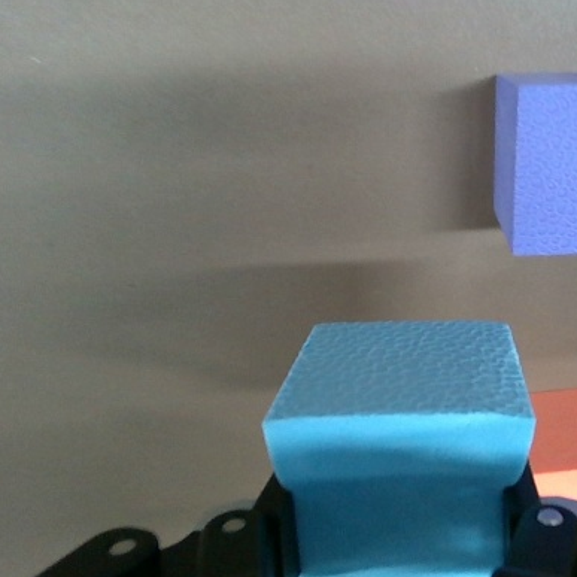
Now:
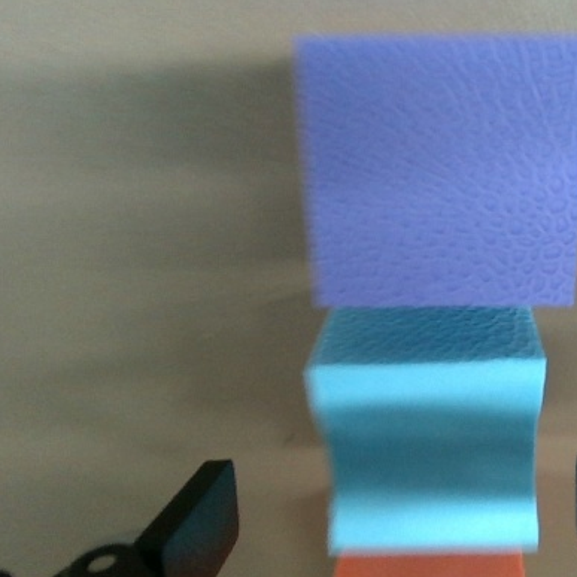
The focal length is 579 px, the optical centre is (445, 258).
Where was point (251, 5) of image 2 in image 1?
[430, 50]
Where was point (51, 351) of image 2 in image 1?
[255, 306]
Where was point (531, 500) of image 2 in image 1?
moved
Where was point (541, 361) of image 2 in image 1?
moved
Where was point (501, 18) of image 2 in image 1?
out of view
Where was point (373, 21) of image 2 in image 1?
[516, 60]
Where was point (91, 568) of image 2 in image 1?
on the gripper
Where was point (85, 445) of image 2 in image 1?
[273, 380]
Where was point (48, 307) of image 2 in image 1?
[257, 273]
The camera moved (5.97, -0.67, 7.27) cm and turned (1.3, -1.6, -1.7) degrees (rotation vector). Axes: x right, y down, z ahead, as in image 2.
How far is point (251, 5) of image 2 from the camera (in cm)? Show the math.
Same point in image 1: (430, 50)
Lens distortion: small
Without the rotation = (430, 50) rotated by (-1.3, 1.6, 1.7) degrees = (452, 65)
Shift in x = 452 - 251 = 201 px
Pixels from centre = 452 - 445 = 7 px
Depth = (focal length * move right - pixels from centre * move ahead) / shift = (579 * 5.97 - 7 * 7.27) / 201 = (3456.63 - 50.89) / 201 = 3405.74 / 201 = 16.9 cm
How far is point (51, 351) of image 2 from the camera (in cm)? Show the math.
Same point in image 1: (255, 306)
Lens distortion: small
Without the rotation = (255, 306) rotated by (-1.3, 1.6, 1.7) degrees = (271, 313)
Shift in x = 271 - 51 = 220 px
Pixels from centre = 271 - 445 = -174 px
Depth = (focal length * move right - pixels from centre * move ahead) / shift = (579 * 5.97 - (-174) * 7.27) / 220 = (3456.63 - (-1264.98)) / 220 = 4721.61 / 220 = 21.5 cm
